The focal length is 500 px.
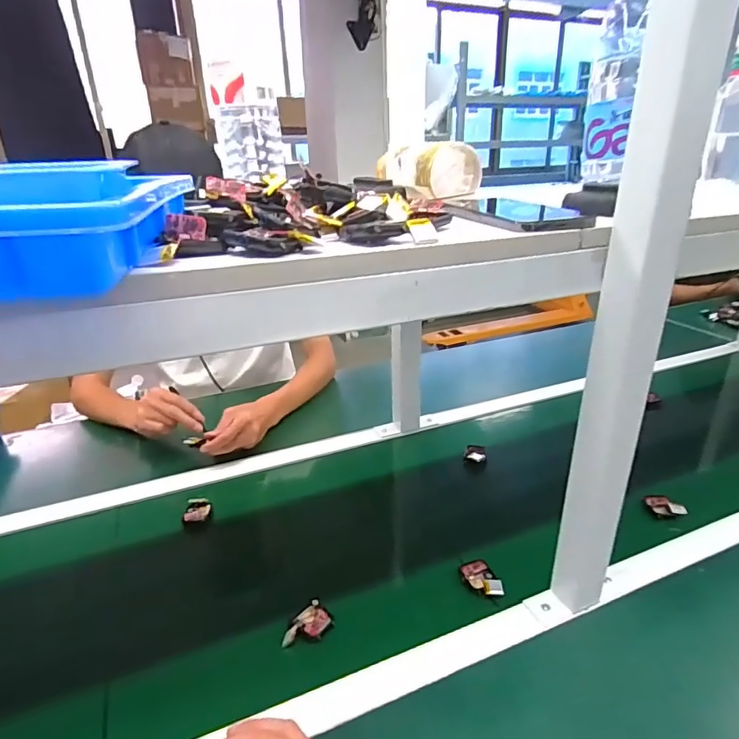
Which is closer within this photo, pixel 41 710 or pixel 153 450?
pixel 41 710

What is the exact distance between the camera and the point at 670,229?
391mm

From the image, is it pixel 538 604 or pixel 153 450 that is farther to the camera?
pixel 153 450

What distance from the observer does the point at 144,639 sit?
73.4cm

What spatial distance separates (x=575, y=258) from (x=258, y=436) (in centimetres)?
60.1

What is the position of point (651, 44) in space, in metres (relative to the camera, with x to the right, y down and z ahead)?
(0.201, -0.231, 0.361)

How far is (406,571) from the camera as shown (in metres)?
1.03

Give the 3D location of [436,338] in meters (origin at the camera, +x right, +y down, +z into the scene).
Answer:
(0.379, -0.176, 2.854)

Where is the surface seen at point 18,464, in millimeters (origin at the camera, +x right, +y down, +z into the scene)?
(-624, 170, 907)

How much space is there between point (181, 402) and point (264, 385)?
0.32 metres

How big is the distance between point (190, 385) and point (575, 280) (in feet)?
2.76

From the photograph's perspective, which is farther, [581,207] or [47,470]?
[47,470]

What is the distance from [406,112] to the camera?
73.0 cm

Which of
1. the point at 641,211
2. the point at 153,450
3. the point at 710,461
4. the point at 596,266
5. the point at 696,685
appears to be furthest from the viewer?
the point at 710,461

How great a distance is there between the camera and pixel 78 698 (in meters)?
0.69

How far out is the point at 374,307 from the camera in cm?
35.6

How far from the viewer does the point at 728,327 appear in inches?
49.82

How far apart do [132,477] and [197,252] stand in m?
0.67

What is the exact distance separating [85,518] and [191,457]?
0.22 meters

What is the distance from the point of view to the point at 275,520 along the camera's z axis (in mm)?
1250

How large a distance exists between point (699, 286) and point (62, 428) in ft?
5.61

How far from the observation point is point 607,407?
450 mm

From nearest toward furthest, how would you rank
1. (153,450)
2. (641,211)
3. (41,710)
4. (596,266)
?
(641,211)
(596,266)
(41,710)
(153,450)
